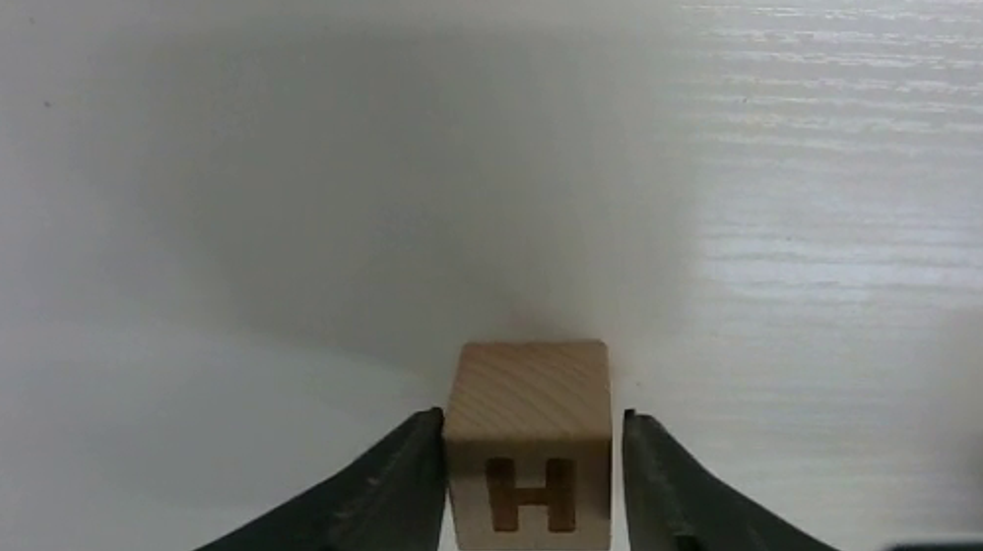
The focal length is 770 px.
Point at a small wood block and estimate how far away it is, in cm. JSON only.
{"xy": [528, 424], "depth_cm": 13.3}
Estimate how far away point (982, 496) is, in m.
0.177
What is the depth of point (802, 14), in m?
0.123
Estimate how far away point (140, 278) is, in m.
0.150
